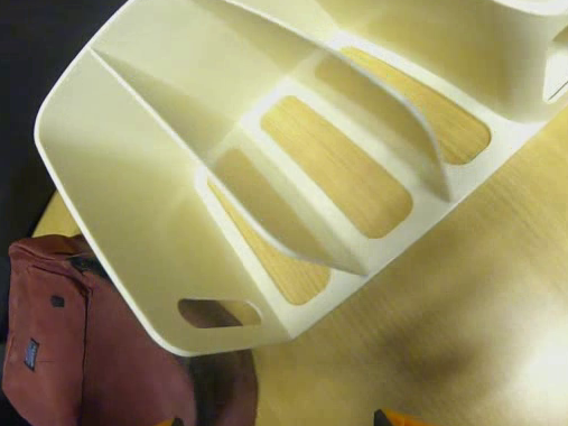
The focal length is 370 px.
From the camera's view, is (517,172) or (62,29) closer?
(517,172)

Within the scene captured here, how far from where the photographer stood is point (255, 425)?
0.281m

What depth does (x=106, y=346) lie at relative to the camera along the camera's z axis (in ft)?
0.889

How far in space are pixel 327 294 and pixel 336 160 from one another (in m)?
0.126

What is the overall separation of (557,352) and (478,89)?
0.698 feet

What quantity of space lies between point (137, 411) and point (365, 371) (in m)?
0.201

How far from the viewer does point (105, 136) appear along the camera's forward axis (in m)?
0.276

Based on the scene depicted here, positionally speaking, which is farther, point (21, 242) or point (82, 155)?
point (21, 242)

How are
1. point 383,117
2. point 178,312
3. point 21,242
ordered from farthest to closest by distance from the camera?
1. point 21,242
2. point 383,117
3. point 178,312

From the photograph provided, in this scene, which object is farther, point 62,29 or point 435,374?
point 62,29

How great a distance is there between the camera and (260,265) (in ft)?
1.024

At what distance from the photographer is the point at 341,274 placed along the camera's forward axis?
27.2cm

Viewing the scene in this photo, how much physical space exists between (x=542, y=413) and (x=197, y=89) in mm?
400

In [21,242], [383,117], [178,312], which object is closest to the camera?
[178,312]

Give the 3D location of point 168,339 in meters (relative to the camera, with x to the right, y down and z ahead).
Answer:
(-0.065, 0.079, 0.183)

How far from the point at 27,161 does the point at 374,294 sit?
0.562 m

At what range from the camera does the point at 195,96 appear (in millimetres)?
305

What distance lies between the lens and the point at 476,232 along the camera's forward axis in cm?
22.4

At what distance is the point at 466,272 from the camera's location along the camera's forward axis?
0.222 m

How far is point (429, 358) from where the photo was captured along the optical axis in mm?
221

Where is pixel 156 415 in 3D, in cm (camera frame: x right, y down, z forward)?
(-10.6, 18.7, 23.9)

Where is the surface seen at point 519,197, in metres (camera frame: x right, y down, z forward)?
(0.163, -0.020, 0.212)

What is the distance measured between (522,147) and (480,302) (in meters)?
0.130
